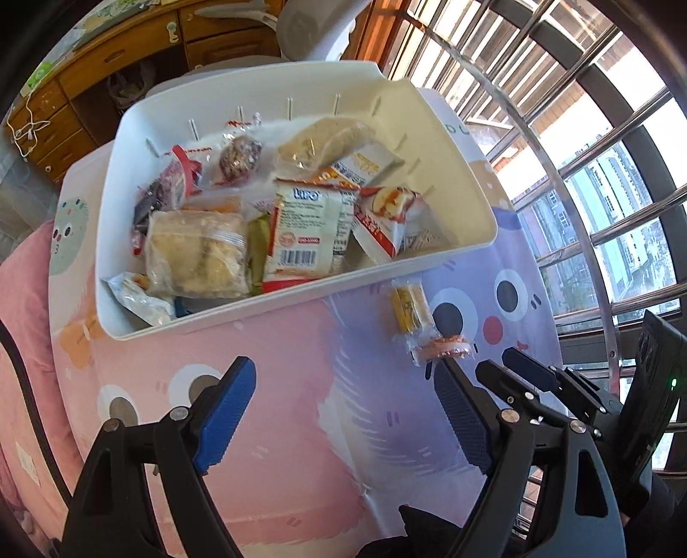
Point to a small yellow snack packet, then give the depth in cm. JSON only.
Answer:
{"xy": [408, 307], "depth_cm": 22.5}

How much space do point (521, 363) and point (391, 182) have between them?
22.7cm

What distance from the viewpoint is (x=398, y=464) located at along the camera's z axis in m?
0.21

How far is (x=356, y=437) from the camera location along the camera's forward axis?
0.21 m

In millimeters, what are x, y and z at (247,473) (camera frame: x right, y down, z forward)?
(-87, 167, 189)

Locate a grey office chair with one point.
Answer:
(317, 21)

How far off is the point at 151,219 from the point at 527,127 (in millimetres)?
527

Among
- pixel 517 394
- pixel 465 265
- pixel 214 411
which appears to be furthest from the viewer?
pixel 465 265

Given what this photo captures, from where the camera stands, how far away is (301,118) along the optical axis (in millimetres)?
274

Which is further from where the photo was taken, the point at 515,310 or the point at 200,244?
the point at 515,310

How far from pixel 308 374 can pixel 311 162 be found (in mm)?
197

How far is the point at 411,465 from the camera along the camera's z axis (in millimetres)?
215

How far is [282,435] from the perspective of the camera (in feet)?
0.67

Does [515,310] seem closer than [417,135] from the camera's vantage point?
No

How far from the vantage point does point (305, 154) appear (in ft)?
0.76

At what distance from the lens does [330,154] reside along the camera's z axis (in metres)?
0.24

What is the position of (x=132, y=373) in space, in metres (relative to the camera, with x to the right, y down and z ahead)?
(-0.203, 0.080, 0.187)

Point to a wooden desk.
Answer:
(115,59)

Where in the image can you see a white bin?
[275,300]

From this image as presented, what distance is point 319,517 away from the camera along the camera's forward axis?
188 mm

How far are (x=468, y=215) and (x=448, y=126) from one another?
22.7cm
